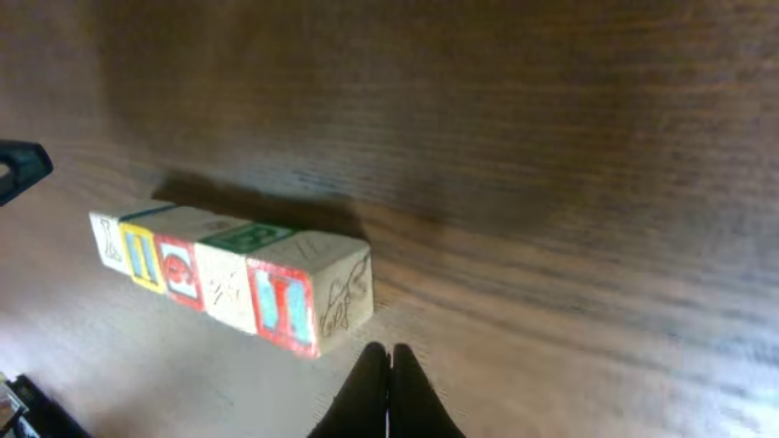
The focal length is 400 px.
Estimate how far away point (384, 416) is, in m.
0.067
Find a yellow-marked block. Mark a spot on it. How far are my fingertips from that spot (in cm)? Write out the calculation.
Where the fingertips would meet: at (385, 362), depth ~ 9.5 cm
Yellow-marked block: at (141, 257), depth ~ 16.9 cm
Forward = object depth - fingertip depth = 16.9 - 9.5 = 7.4 cm
Right of the fingertips ~ -10.5 cm
Down from the fingertips ~ -1.8 cm
Total distance = sqrt(forward**2 + right**2 + down**2) = sqrt(7.4**2 + (-10.5)**2 + (-1.8)**2) = 13.0 cm
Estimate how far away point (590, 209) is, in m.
0.096
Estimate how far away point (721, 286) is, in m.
0.085
